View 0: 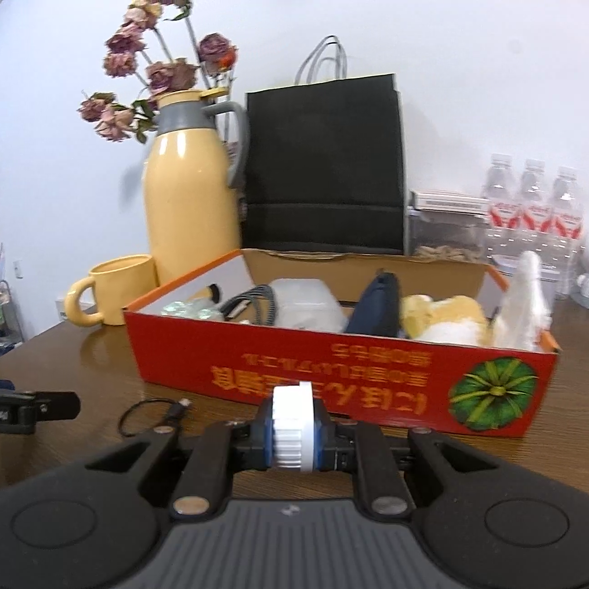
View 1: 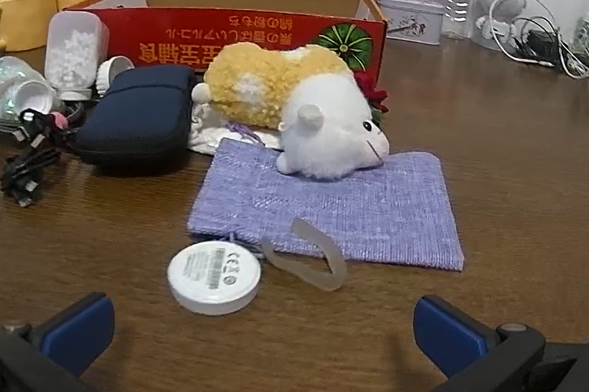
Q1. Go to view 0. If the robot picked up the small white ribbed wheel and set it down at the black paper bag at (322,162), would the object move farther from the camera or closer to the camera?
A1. farther

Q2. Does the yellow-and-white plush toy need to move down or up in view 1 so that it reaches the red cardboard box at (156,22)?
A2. up

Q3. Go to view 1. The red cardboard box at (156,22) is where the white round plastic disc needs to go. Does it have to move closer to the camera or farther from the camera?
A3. farther

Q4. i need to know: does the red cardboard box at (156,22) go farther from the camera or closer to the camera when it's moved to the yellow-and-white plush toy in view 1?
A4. closer

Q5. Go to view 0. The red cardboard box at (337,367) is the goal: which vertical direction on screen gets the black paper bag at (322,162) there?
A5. down

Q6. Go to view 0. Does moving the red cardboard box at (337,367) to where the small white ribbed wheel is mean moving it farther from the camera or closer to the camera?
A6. closer

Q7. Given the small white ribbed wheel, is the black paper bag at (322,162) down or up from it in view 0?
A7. up

